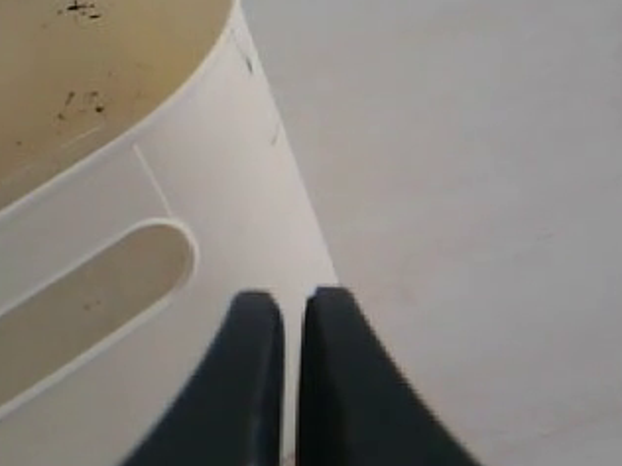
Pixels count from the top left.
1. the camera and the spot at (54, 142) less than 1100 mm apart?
Yes.
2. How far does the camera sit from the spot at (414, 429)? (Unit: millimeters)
87
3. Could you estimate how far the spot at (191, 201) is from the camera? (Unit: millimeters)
230
